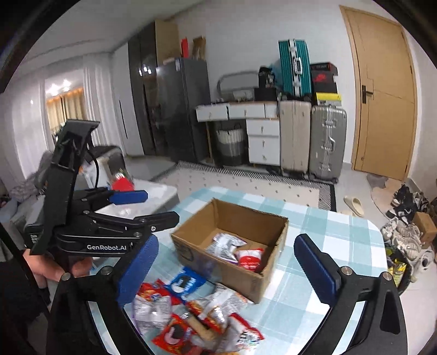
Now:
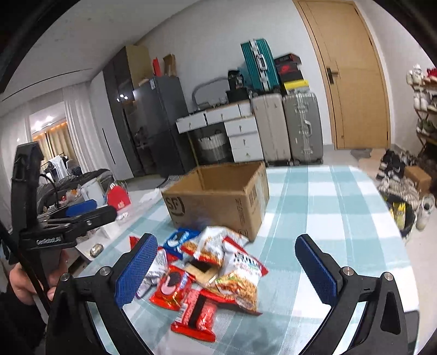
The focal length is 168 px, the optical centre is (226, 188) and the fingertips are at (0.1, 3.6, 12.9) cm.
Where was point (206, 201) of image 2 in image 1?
[219, 263]
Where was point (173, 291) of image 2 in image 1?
[176, 343]
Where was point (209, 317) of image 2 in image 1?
out of view
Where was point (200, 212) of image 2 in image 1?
[210, 267]
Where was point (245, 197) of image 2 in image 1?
[262, 279]
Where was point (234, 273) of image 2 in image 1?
[236, 352]
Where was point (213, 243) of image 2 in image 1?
[220, 312]
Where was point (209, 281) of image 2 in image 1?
[211, 341]
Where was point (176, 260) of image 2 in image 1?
[179, 304]
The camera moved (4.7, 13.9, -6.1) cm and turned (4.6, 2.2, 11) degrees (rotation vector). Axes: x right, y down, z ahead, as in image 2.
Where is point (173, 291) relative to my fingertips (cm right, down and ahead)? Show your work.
In image 1: (176, 343)
Lens distortion: too large to triangulate
Depth ≈ 23.2 cm
Right of the camera ≈ -8.9 cm
Down from the camera ≈ 17.2 cm
From the fingertips = (right, down, depth) - fingertips = (-8.9, 17.2, 23.2) - (0.1, 3.6, 12.9) = (-9.0, 13.6, 10.3) cm
Would closing now pinch that exact spot? no
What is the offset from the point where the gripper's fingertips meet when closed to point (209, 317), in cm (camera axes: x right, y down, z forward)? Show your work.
In image 1: out of view, so can't triangulate
Depth ≈ 18.6 cm
Right of the camera ≈ -2.3 cm
Down from the camera ≈ 18.4 cm
From the fingertips = (right, down, depth) - fingertips = (-2.3, 18.4, 18.6) - (0.1, 3.6, 12.9) = (-2.4, 14.8, 5.7) cm
Would closing now pinch that exact spot? no
